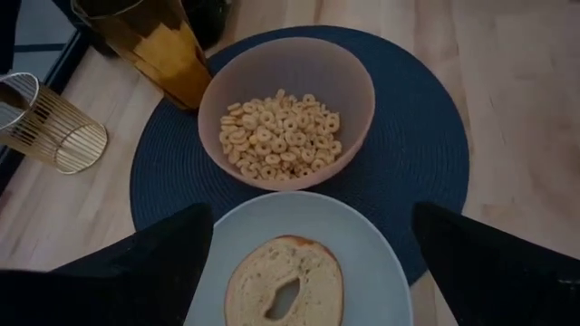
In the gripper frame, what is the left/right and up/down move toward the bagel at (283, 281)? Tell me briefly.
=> Approximately 0.018 m left and 0.118 m down.
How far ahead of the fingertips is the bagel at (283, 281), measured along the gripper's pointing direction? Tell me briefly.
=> Approx. 0.099 m.
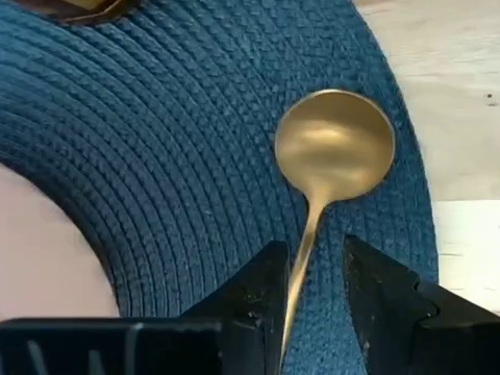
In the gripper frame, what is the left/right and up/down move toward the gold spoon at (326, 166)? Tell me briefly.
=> Approximately 0.004 m right and 0.021 m up.
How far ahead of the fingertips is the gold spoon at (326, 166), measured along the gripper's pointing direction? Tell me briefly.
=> Approx. 0.022 m.
